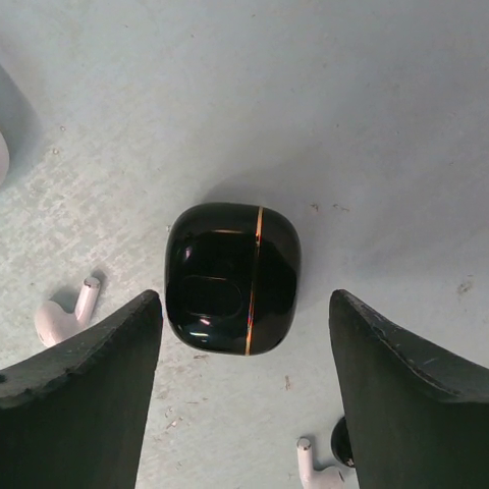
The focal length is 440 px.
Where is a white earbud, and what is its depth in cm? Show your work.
Pixel: (59, 325)
Opposite edges: (37, 331), (97, 297)
Apparent size = √((97 - 37)² + (331 - 297)²) = 69 px
Real size ≈ 2.5 cm
Depth = focal length × real size / apparent size = 440 × 2.5 / 69 = 15.9 cm
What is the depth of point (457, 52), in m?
0.13
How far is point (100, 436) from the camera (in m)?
0.09
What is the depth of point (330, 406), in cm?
18.4
